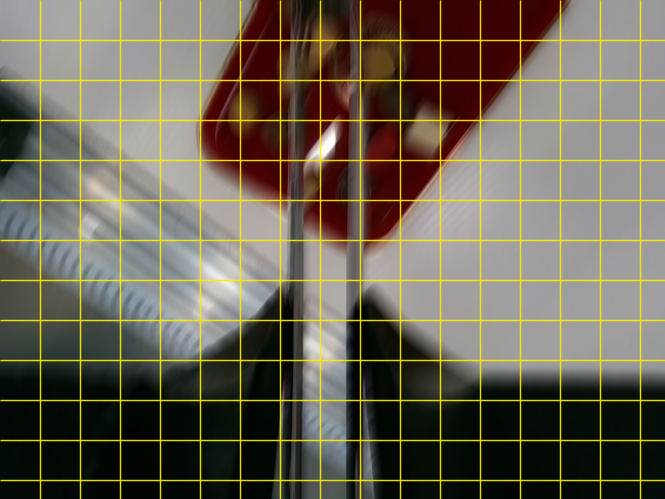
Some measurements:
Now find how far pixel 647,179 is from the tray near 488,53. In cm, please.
15.4 cm
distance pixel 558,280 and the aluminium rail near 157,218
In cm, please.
34.2 cm
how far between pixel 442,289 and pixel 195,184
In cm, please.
22.4 cm
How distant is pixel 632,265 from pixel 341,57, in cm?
28.3 cm
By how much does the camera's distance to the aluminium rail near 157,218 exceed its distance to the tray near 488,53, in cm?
7.1 cm
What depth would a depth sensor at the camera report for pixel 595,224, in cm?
31.7 cm
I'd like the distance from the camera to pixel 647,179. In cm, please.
30.1 cm
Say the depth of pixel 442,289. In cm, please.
35.0 cm
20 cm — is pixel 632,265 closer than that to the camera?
no
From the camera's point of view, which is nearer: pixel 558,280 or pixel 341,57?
pixel 341,57
